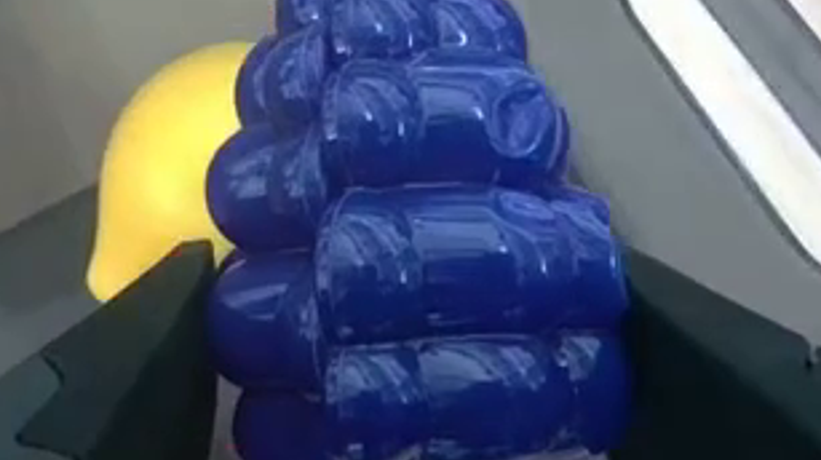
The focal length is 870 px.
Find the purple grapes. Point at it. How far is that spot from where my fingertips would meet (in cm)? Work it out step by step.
Where the fingertips would meet: at (397, 271), depth ≈ 10.9 cm
Purple grapes: at (407, 239), depth ≈ 7.9 cm
Forward = object depth − fingertip depth = 7.9 − 10.9 = -3.0 cm
Right of the fingertips ≈ -0.2 cm
Down from the fingertips ≈ -0.8 cm
Total distance = √(forward² + right² + down²) = √((-3.0)² + (-0.2)² + (-0.8)²) = 3.1 cm
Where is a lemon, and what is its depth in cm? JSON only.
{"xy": [156, 172], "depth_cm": 15.2}
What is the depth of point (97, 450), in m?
0.06
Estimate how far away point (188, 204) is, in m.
0.15
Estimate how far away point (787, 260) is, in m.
0.13
